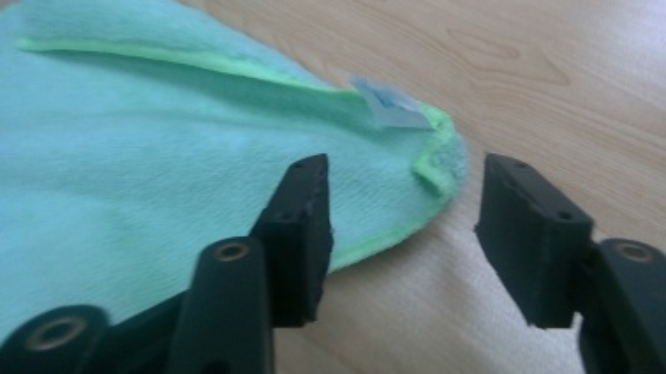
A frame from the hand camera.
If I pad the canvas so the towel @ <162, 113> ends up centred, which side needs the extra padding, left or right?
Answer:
left
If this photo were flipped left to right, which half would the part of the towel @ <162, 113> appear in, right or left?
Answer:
right
